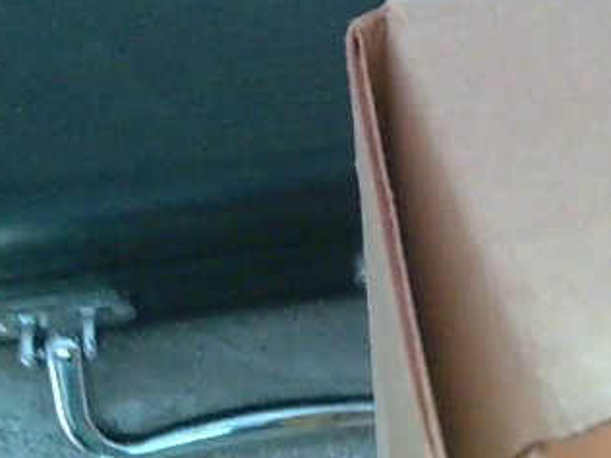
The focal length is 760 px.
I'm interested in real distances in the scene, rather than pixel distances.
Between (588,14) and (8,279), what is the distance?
0.547ft

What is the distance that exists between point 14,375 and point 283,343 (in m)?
0.08

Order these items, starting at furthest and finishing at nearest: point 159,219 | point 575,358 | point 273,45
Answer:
point 273,45 > point 159,219 > point 575,358

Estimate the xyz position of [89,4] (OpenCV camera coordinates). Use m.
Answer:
(-0.059, -0.062, 0.221)

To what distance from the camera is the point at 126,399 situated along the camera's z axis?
0.732 feet

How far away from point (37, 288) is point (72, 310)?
0.033 feet

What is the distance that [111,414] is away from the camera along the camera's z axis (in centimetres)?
22.1

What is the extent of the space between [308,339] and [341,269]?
0.03 m

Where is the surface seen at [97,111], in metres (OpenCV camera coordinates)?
(-0.051, -0.029, 0.200)

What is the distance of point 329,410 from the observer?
0.678 feet

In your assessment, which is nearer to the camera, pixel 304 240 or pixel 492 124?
pixel 492 124

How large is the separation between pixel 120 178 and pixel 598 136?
5.98 inches

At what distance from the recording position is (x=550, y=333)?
4.6cm

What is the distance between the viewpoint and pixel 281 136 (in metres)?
0.19

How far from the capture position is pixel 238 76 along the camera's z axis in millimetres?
203

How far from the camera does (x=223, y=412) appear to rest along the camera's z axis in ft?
0.68

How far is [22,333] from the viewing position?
0.20 meters

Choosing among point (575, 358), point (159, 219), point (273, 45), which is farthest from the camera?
point (273, 45)

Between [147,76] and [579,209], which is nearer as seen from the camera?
[579,209]

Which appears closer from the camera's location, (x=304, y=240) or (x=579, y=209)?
(x=579, y=209)

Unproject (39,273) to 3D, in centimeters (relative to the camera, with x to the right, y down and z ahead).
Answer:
(-6.3, 1.1, 19.3)

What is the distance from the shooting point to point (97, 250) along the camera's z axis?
0.19m

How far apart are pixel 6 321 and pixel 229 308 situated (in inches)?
2.23
